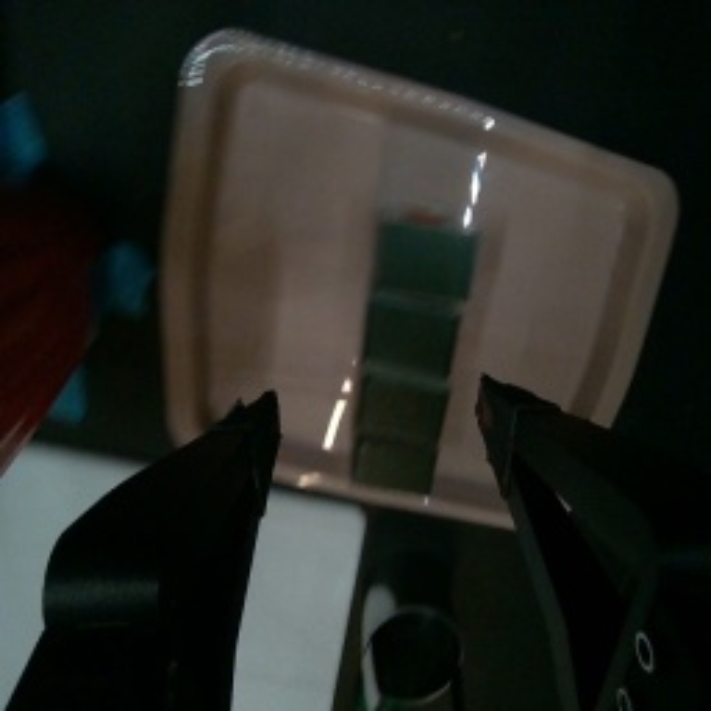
Which has the larger depth value, pixel x=523, y=623 or the point @ x=420, y=348? Answer in JSON.
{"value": "pixel x=523, y=623"}
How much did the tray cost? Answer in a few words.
Can't tell from the photo.
Between pixel x=606, y=398 and pixel x=440, y=162, what's closest to the camera? Answer in JSON.
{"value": "pixel x=440, y=162"}
Is it pixel x=162, y=409 or pixel x=131, y=54 that's farther from the camera? Answer in JSON.
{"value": "pixel x=162, y=409"}
How far into the scene is the pale pink plate @ x=570, y=226, counting from the camera, in mm? Answer in JSON.
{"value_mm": 199}
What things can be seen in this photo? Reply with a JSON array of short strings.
["pale pink tray", "row of dark green blocks", "black gripper fingers", "white flat object", "dark round cup-like object", "red object", "blue pieces", "dark surface"]
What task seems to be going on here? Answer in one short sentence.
The gripper seems to be reaching toward a tray, perhaps to pick it up or handle what is there.
